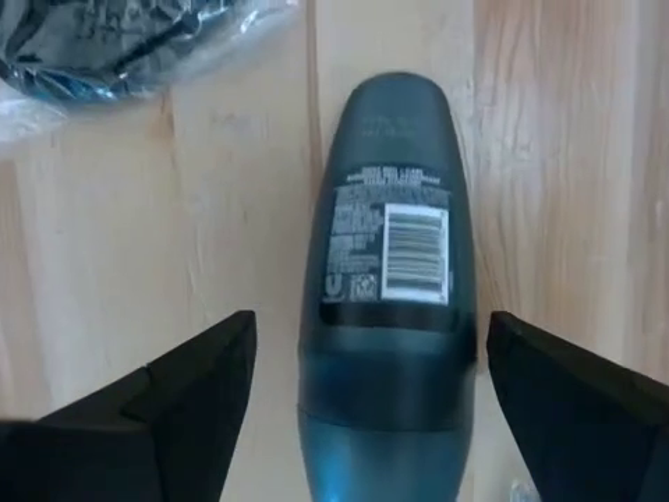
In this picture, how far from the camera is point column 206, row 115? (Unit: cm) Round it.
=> Somewhere near 13 cm.
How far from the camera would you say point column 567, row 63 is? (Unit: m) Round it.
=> The depth is 0.12 m.
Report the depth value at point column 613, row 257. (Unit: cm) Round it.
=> 13 cm.
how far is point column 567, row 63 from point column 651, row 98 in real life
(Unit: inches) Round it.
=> Around 1 in.
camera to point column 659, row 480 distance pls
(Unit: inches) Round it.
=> The camera is 2 in from point column 659, row 480.
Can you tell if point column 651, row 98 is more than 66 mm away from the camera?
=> yes
